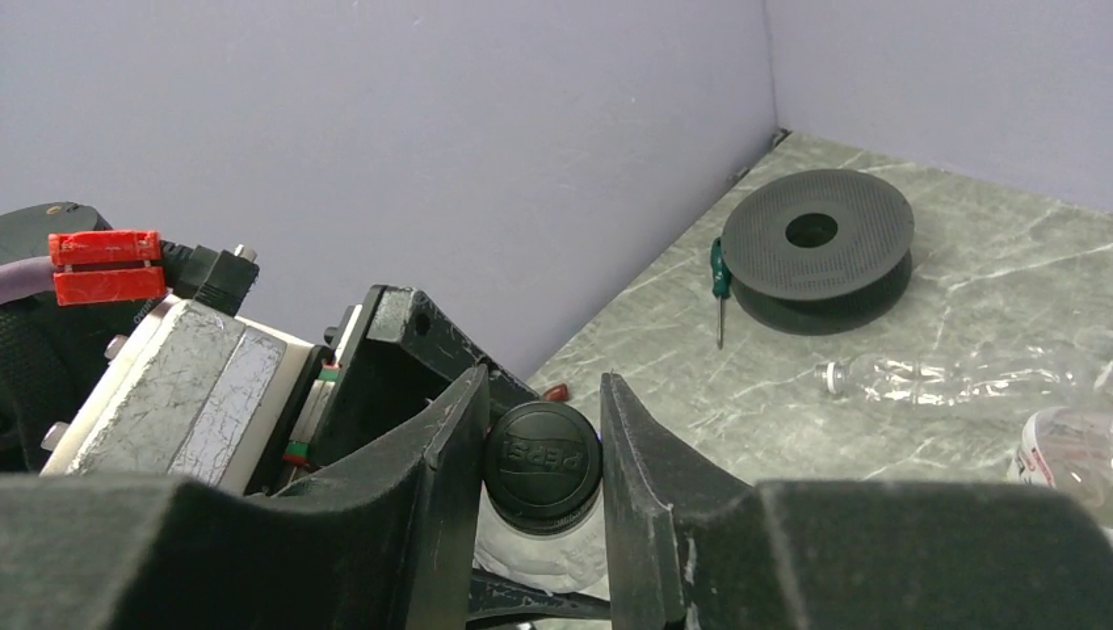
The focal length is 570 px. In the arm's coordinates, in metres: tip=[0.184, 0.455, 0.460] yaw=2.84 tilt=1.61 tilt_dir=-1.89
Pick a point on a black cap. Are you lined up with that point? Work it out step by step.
Black cap: at (542, 457)
Where the gripper would land, going straight down: below the image
Gap right in the image ≈ 0.000 m
Gap up in the image ≈ -0.021 m, after correcting for the viewing angle (in raw pixels, the point is above the landing spot)
Image right, in the arm's axes = (cos(yaw), sin(yaw)) = (cos(2.84), sin(2.84)) = (-0.955, 0.297)
Image up, in the arm's axes = (-sin(yaw), cos(yaw)) = (-0.297, -0.955)
Move = gap right · image right + gap up · image up = 0.000 · (-0.955, 0.297) + (-0.021) · (-0.297, -0.955) = (0.006, 0.020) m
New position = tip + move = (0.184, 0.455) + (0.006, 0.020) = (0.190, 0.475) m
Distance to move = √(0.006² + 0.020²) = 0.021 m
Lined up (within 0.02 m)? 0.021 ≥ 0.02, so no
